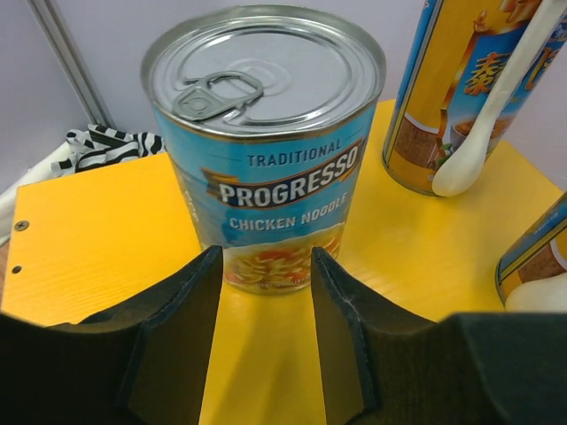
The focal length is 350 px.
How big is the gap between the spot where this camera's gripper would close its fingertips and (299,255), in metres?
0.015

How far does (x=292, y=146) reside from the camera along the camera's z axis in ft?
0.329

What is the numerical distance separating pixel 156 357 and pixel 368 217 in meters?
0.169

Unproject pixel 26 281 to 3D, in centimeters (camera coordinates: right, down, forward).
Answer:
(-14.2, 3.9, 19.0)

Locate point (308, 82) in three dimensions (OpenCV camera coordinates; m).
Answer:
(0.009, -0.043, 0.115)

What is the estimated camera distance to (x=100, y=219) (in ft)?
0.705

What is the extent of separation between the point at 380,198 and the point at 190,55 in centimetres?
14.9

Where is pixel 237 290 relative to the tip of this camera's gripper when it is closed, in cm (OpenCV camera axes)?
(-1.7, 2.4, 3.7)

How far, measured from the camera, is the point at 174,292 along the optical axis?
9.4 cm

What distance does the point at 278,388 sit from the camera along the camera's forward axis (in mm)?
157

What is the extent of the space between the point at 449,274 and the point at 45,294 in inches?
8.77

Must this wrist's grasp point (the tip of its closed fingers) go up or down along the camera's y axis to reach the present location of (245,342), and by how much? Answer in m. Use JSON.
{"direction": "down", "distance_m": 0.046}

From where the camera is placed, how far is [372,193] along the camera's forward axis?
0.229m

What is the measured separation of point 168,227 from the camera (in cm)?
21.1

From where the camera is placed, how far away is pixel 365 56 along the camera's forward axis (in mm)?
123

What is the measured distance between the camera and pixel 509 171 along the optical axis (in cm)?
23.9

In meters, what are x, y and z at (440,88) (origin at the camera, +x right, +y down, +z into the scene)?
(0.081, -0.061, 0.173)

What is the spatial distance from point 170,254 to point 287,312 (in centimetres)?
7.6

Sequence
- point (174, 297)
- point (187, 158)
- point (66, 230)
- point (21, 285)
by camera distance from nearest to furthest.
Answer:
point (174, 297)
point (187, 158)
point (21, 285)
point (66, 230)

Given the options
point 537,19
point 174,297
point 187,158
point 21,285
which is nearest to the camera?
point 174,297

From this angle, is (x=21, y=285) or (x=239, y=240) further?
(x=21, y=285)

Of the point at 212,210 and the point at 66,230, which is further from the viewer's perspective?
the point at 66,230

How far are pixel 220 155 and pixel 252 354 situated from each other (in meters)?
0.107

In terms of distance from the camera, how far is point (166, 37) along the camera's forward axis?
0.130 m

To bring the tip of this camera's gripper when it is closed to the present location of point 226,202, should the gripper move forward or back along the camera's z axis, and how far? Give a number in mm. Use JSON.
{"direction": "back", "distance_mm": 28}

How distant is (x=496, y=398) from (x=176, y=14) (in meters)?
0.555

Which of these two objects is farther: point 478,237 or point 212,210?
point 478,237
